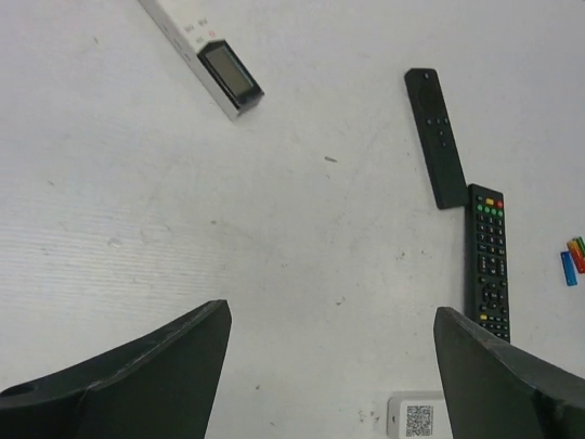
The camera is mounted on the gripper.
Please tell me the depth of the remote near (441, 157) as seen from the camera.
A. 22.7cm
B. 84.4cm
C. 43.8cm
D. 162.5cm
C.
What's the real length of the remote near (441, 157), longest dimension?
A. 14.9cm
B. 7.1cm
A.
